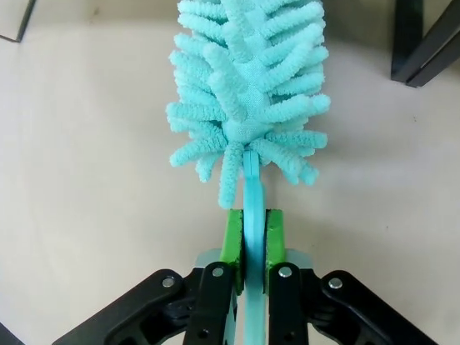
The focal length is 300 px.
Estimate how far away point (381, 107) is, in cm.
18.8
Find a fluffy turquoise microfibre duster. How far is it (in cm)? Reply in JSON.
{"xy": [249, 77], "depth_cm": 11.2}
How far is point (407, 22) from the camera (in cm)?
18.2
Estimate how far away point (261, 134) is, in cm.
11.5
